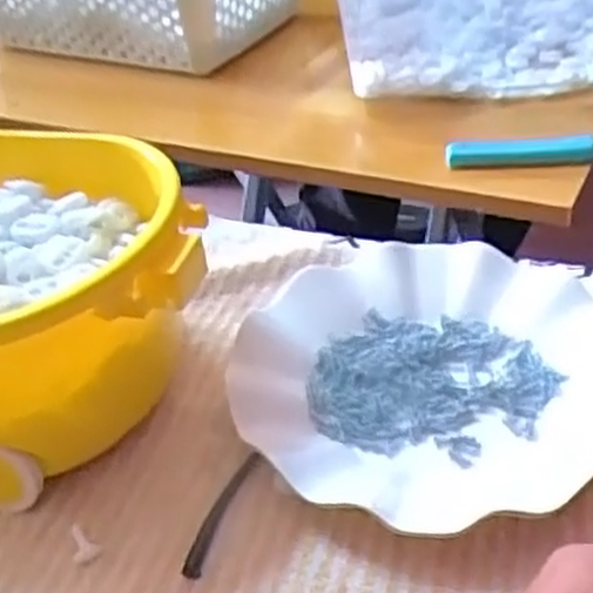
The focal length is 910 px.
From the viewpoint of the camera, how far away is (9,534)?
1.250 ft

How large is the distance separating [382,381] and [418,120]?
304mm

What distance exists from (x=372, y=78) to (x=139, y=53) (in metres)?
0.23

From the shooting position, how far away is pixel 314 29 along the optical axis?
0.85 metres

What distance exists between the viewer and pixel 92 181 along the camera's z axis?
18.32 inches

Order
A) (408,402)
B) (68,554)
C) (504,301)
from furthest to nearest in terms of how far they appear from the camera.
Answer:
(504,301)
(408,402)
(68,554)

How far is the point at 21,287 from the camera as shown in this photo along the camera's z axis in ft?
1.33

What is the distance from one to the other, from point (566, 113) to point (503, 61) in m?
0.09

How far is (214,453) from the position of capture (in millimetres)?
406

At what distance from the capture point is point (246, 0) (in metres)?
0.77

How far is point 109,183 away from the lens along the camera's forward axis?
462 mm

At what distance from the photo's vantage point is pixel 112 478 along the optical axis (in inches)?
15.67

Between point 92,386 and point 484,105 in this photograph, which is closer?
point 92,386

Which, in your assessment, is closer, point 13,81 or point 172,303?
point 172,303

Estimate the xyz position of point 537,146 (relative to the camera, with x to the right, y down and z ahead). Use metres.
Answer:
(0.161, -0.100, 0.604)

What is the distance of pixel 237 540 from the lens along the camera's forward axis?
37.6cm

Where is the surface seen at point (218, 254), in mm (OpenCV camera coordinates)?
(-47, -25, 543)

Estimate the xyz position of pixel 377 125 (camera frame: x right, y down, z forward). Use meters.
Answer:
(0.061, -0.129, 0.681)

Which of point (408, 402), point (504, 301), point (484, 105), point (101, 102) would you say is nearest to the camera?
point (408, 402)

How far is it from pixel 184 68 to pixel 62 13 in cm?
12.0

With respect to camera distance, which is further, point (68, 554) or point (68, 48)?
point (68, 48)

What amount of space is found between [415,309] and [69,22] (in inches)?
19.19

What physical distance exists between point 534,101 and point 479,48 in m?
0.09
